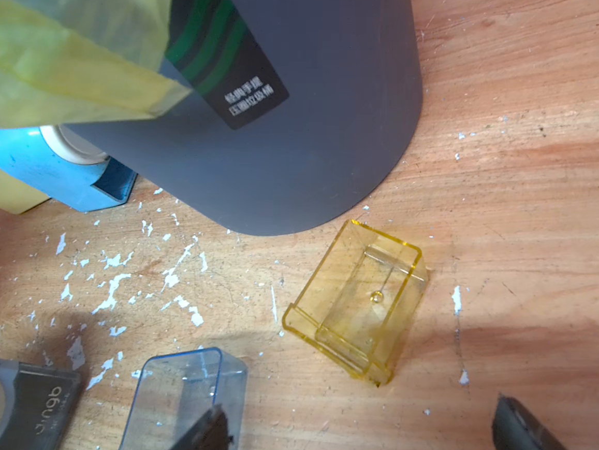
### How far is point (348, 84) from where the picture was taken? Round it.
0.15 metres.

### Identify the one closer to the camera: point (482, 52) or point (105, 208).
Point (482, 52).

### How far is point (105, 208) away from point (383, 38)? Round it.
0.28 metres.

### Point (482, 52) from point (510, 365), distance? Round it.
0.19 metres.

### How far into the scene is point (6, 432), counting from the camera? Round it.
0.22 metres.

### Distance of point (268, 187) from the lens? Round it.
0.18 metres.

